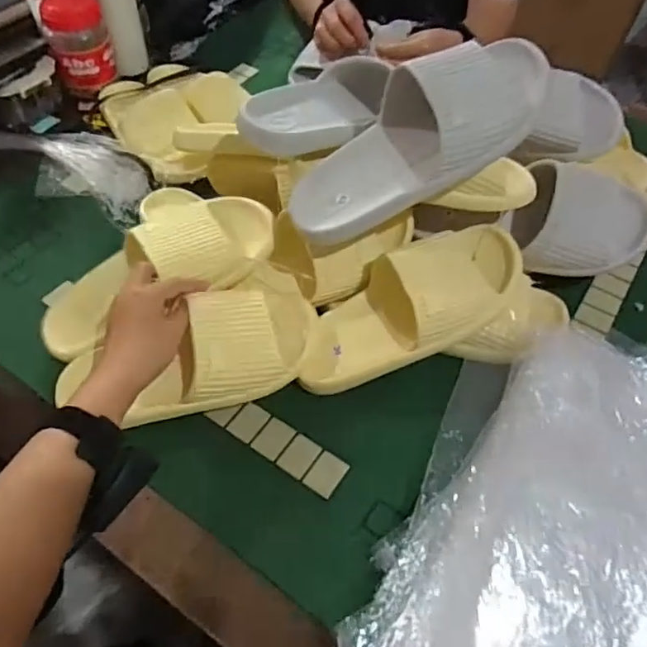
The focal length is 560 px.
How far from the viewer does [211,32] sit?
0.911m

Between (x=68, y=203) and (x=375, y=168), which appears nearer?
(x=375, y=168)

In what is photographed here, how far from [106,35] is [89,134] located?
6.19 inches

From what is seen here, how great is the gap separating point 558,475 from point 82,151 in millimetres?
708

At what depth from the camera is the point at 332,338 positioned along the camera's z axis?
1.861 ft

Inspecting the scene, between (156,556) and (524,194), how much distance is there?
0.485 metres

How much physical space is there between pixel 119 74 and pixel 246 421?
0.617 meters

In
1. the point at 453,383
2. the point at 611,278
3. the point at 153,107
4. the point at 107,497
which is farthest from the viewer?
the point at 153,107

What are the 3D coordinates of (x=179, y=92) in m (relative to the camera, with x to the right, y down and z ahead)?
(-0.202, -0.323, 0.772)

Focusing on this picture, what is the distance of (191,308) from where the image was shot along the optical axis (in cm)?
51.3

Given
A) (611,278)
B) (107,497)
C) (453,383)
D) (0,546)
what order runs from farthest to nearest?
(611,278) > (453,383) > (107,497) > (0,546)

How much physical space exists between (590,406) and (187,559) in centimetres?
38.2

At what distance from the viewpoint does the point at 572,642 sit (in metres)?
0.434

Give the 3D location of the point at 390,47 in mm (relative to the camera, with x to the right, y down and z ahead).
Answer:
(94, -394, 801)

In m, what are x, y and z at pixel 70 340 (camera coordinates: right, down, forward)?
(-0.260, 0.017, 0.560)

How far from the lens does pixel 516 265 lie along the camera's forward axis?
0.547 meters

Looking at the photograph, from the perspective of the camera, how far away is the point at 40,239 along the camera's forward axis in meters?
0.685

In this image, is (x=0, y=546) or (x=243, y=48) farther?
(x=243, y=48)

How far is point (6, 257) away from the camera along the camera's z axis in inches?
26.08

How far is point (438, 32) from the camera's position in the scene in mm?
815

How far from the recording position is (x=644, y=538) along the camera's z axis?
472mm

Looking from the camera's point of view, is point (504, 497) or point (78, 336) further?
point (78, 336)

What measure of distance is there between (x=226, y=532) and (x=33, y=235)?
0.437 m
